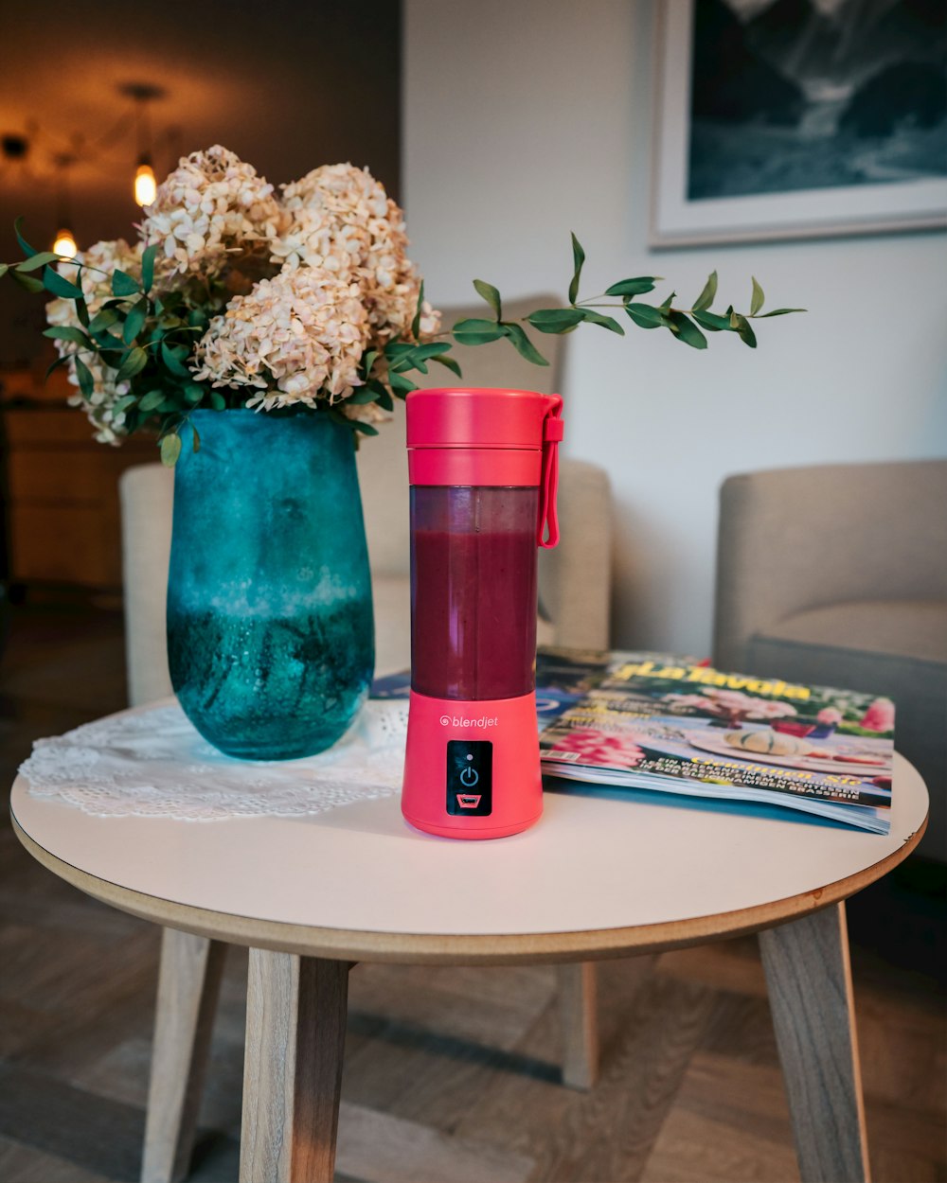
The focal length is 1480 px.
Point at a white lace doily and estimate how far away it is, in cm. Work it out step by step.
Pixel: (212, 777)
Opposite edges: (20, 770), (401, 767)
Size in pixels = sqrt((401 - 20)^2 + (770 - 767)^2) = 381 px
Physical size ≈ 22.8 cm
Depth = focal length * physical size / size in pixels = 1480 * 22.8 / 381 = 88.6 cm
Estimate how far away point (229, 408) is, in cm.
87.5
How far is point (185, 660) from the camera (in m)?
0.890
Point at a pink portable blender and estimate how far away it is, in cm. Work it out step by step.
Pixel: (476, 606)
Opposite edges: (469, 837), (483, 393)
Size in pixels = sqrt((483 - 469)^2 + (837 - 393)^2) = 444 px
Physical size ≈ 22.8 cm
Depth = focal length * physical size / size in pixels = 1480 * 22.8 / 444 = 76.0 cm
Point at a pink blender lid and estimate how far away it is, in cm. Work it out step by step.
Pixel: (488, 443)
Opposite edges: (407, 413), (558, 468)
Size in pixels = sqrt((558 - 407)^2 + (468 - 413)^2) = 161 px
Physical size ≈ 8.1 cm
Depth = focal length * physical size / size in pixels = 1480 * 8.1 / 161 = 74.5 cm
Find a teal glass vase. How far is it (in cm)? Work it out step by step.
Pixel: (269, 582)
Opposite edges: (261, 412), (276, 757)
Size in pixels = sqrt((276 - 261)^2 + (757 - 412)^2) = 345 px
Physical size ≈ 20.5 cm
Depth = focal length * physical size / size in pixels = 1480 * 20.5 / 345 = 87.9 cm
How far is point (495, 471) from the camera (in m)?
0.743
